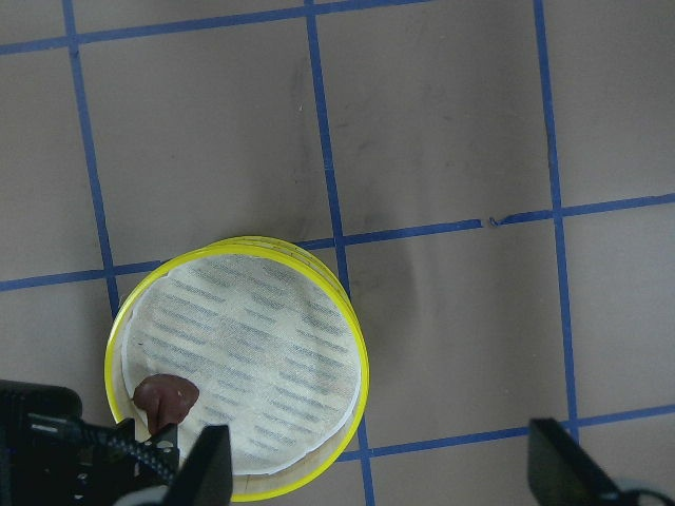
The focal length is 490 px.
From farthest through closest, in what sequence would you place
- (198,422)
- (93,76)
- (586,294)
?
(586,294)
(93,76)
(198,422)

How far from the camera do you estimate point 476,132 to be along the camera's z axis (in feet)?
1.70

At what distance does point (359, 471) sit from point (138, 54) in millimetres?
505

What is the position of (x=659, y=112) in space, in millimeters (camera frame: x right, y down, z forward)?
(340, -148, 522)

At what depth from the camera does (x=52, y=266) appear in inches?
20.14

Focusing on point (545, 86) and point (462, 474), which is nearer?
point (545, 86)

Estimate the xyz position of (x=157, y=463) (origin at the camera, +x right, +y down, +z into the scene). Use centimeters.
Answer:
(-12.3, 14.1, 32.1)

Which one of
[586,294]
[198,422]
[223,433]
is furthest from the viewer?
[586,294]

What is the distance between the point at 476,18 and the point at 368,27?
4.44 inches

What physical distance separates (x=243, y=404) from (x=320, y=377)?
0.244 ft

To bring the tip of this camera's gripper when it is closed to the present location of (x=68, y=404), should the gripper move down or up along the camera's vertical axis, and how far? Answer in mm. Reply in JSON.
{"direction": "down", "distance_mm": 36}

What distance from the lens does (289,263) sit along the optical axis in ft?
1.31

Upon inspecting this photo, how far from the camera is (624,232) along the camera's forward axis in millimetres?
532

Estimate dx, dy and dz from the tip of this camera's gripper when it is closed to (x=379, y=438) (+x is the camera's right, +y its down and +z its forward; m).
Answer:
(0.029, 0.150, 0.384)

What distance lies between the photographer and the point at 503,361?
541 mm

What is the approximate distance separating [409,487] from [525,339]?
0.695 feet

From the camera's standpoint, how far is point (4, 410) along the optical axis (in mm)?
273

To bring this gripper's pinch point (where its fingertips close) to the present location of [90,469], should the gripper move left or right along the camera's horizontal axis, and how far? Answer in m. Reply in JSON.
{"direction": "left", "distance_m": 0.165}

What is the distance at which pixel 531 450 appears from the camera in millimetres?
144

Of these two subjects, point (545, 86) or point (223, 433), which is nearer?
point (223, 433)

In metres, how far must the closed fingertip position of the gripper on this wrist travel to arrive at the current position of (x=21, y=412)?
0.23

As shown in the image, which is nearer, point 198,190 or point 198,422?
point 198,422

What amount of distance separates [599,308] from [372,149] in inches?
12.06

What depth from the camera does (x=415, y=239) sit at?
0.53 m

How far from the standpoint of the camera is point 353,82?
507 millimetres

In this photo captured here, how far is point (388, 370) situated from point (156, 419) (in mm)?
246

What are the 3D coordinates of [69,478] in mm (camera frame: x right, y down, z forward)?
(-161, 134, 283)
